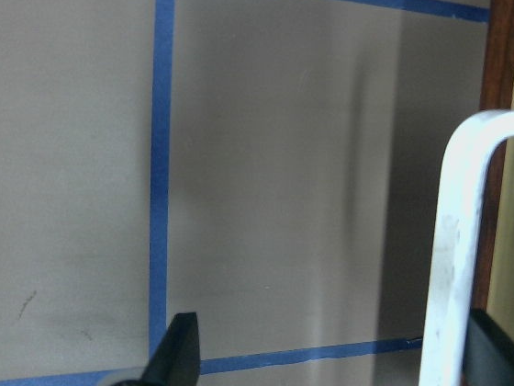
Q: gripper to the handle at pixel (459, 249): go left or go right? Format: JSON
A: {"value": "right"}
